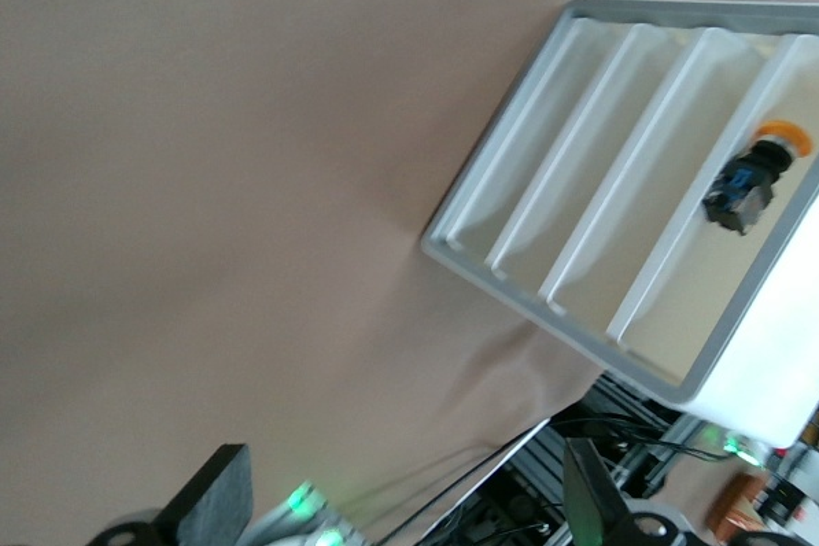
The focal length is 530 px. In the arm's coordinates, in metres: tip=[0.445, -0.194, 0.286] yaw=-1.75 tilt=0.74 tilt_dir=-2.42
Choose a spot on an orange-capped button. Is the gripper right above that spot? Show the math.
Orange-capped button: at (757, 176)
Spot straight below the gripper: (182, 176)
Error right in the picture ≈ 0.317 m
Error up in the picture ≈ -0.003 m
Picture right, in the arm's axes = (cos(yaw), sin(yaw)) = (cos(-1.75), sin(-1.75)) = (-0.178, -0.984)
Picture up, in the arm's axes = (-sin(yaw), cos(yaw)) = (0.984, -0.178)
Move = error right × picture right + error up × picture up = 0.317 × (-0.178, -0.984) + (-0.003) × (0.984, -0.178) = (-0.059, -0.311) m
New position = tip + move = (0.445, -0.194) + (-0.059, -0.311) = (0.386, -0.505) m
Length of the move = √((-0.059)² + (-0.311)²) = 0.317 m
Lined up (within 0.02 m)? 0.317 ≥ 0.02, so no
